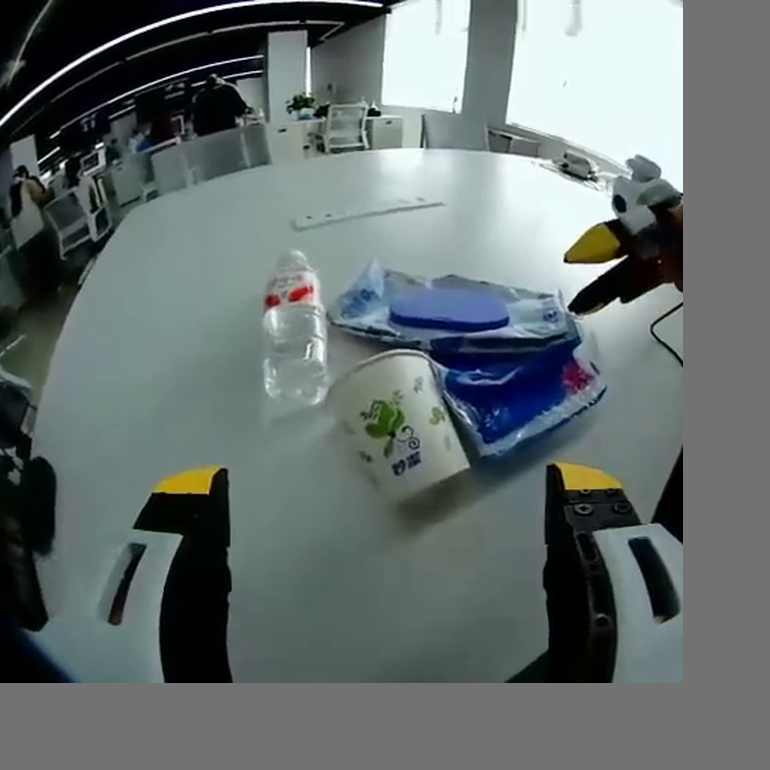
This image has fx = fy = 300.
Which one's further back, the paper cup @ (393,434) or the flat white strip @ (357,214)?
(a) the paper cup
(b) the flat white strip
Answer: b
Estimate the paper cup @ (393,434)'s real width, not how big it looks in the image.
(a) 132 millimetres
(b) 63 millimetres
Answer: b
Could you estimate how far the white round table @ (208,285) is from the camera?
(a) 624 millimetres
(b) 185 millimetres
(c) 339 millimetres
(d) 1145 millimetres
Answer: c
